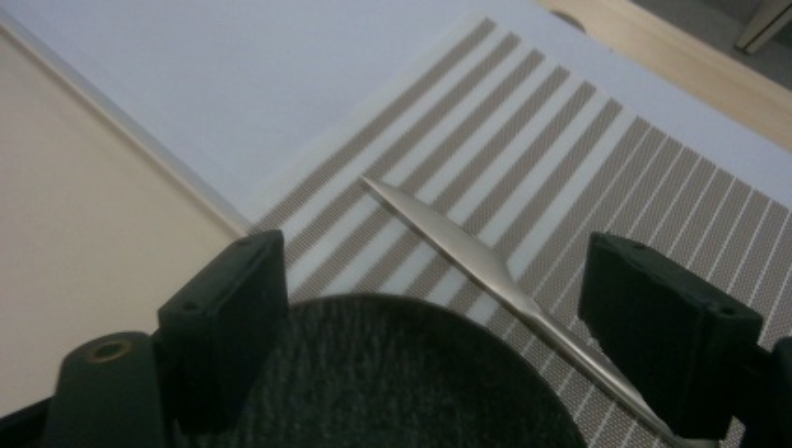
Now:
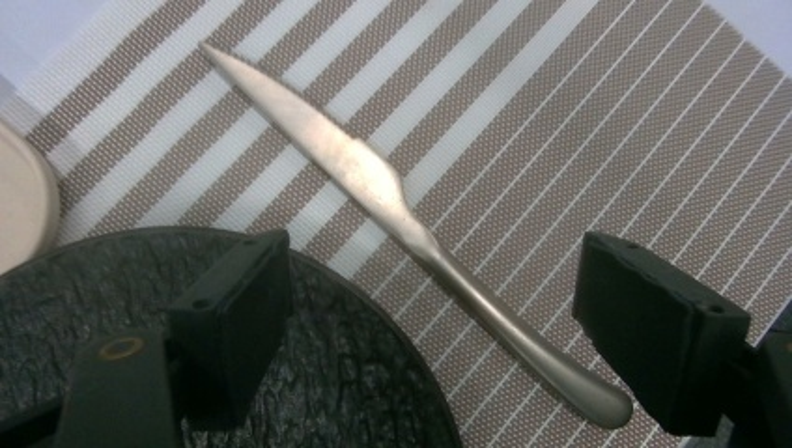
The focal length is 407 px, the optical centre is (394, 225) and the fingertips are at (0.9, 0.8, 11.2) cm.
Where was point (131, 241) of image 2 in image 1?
[329, 304]
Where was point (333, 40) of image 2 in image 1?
[445, 174]
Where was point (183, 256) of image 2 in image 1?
[366, 314]
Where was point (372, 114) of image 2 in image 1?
[477, 220]
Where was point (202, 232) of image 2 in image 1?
[376, 296]
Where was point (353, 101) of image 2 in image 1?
[464, 211]
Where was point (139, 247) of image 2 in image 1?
[334, 308]
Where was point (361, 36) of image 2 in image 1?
[463, 172]
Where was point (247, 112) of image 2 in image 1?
[391, 220]
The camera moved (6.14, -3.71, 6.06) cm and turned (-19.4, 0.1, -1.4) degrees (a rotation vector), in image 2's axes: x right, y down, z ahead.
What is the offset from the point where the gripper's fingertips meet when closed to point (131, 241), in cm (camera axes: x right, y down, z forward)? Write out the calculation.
Match in image 1: (329, 304)
Lens distortion: small
Corrected for the turn = (329, 304) rotated by (19.4, -0.1, 1.4) degrees = (329, 163)
Shift in x = 329 - 131 = 198 px
Pixels from centre = 329 - 394 = -65 px
Depth = (focal length · move right - pixels from centre · move ahead) / shift = (407 · 6.14 - (-65) · 6.06) / 198 = (2498.98 - (-393.9)) / 198 = 2892.88 / 198 = 14.6 cm
Right of the camera = (x - centre x) · depth / focal length = (131 - 394) · 14.6 / 407 = -9.4 cm
Down from the camera = (y - centre y) · depth / focal length = (241 - 225) · 14.6 / 407 = 0.6 cm
From the fingertips = (right, down, depth) - fingertips = (-9.4, 0.6, 14.6) - (0.9, 0.8, 11.2) = (-10.3, -0.2, 3.4) cm
Would closing now pinch that exact spot? no
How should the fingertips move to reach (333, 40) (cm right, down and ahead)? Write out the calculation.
Match in image 1: (445, 174)
Lens distortion: small
Corrected for the turn = (445, 174) rotated by (19.4, -0.1, 1.4) degrees = (453, 23)
Shift in x = 453 - 333 = 120 px
Pixels from centre = 453 - 394 = 59 px
Depth = (focal length · move right - pixels from centre · move ahead) / shift = (407 · 6.14 - 59 · 6.06) / 120 = (2498.98 - 357.54) / 120 = 2141.44 / 120 = 17.8 cm
Right of the camera = (x - centre x) · depth / focal length = (333 - 394) · 17.8 / 407 = -2.7 cm
Down from the camera = (y - centre y) · depth / focal length = (40 - 225) · 17.8 / 407 = -8.1 cm
From the fingertips = (right, down, depth) - fingertips = (-2.7, -8.1, 17.8) - (0.9, 0.8, 11.2) = (-3.6, -8.9, 6.6) cm
Would closing now pinch that exact spot? no
